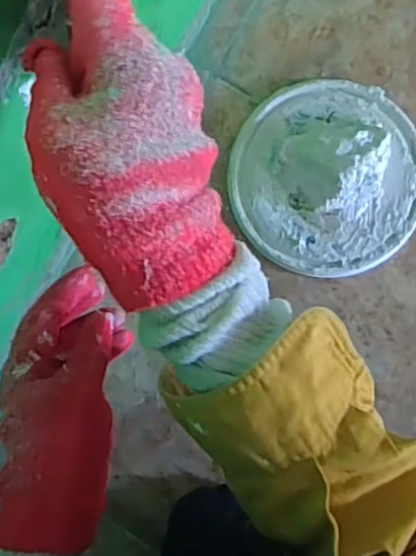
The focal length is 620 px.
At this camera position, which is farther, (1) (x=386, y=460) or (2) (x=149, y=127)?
(1) (x=386, y=460)

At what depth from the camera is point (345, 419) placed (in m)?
0.292

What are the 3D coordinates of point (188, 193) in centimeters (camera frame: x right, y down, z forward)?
(-0.8, -3.7, 26.7)

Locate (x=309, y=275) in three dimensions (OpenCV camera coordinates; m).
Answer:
(0.092, -0.002, 0.557)

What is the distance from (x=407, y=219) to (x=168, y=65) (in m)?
0.362

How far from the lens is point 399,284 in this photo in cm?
56.2

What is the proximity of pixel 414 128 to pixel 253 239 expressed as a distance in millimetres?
177

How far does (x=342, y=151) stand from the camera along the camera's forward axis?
1.673 ft

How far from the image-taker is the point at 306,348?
0.276m

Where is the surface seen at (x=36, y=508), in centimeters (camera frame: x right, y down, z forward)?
(-9.2, 12.3, 33.6)

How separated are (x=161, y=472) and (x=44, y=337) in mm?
257

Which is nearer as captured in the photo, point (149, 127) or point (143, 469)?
point (149, 127)

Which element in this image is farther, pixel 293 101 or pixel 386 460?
pixel 293 101

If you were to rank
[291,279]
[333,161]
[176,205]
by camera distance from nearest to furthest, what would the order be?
[176,205]
[333,161]
[291,279]

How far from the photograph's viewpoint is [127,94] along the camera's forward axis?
0.782 ft

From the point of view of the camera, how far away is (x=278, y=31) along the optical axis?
1.894ft

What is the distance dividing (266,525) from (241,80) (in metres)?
0.409

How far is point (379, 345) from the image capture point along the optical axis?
1.843 feet

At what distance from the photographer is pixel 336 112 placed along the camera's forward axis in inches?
21.93

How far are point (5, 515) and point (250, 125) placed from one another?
0.382m

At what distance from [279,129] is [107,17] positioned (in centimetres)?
34.1

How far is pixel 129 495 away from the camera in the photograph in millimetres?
581

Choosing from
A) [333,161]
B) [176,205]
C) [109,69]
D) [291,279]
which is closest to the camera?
[109,69]
